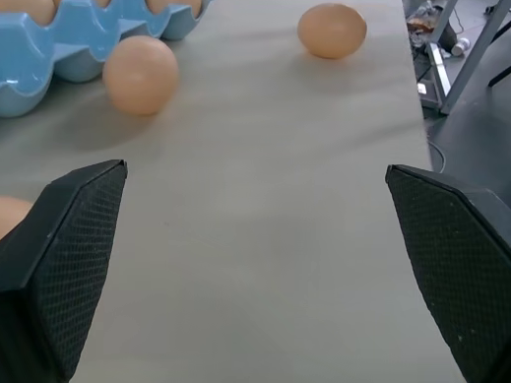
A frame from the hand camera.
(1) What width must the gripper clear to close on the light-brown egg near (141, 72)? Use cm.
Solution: 3.7
